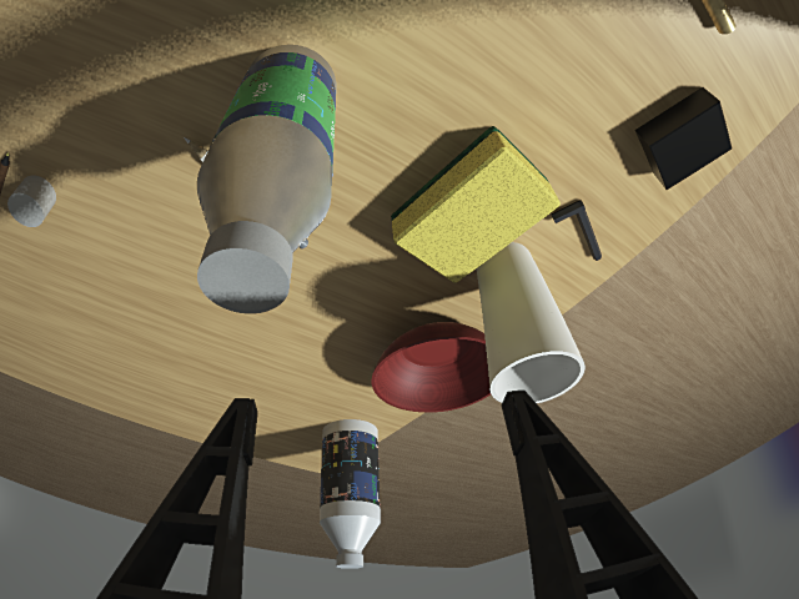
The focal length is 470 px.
<question>Could you tell me how far to the left or right the bowl at 433,368 is from the fingers?</question>
<answer>8.5 cm right</answer>
<question>Q: how far are the fingertips from the block at 686,137?</question>
<answer>about 28.0 cm</answer>
<question>How far ahead of the fingertips is the sponge at 473,207, measured along the gripper's pointing direction?</question>
<answer>about 17.7 cm</answer>
